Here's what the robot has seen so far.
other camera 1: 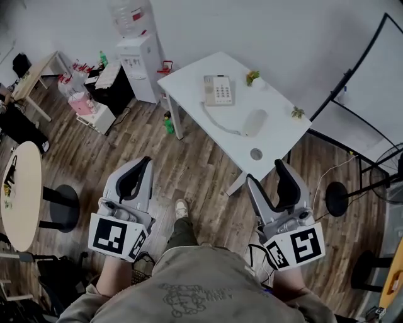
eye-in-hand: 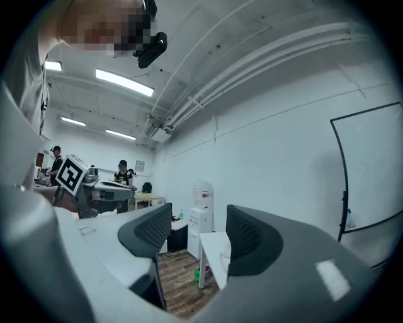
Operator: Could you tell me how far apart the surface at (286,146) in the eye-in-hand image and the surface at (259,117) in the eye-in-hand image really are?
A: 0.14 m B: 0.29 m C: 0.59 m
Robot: C
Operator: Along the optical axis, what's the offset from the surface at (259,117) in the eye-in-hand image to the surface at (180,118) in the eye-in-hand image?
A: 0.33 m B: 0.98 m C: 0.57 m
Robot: B
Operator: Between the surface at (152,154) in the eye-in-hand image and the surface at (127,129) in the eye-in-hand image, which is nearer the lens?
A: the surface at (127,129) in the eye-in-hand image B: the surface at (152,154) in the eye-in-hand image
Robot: A
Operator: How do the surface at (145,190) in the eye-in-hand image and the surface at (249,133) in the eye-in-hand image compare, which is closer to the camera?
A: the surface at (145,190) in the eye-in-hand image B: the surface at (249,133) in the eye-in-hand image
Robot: B
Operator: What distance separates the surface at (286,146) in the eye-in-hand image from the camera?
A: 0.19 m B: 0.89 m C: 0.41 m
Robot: B
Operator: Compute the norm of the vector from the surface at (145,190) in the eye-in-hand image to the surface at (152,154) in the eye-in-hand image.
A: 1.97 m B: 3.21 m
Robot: A
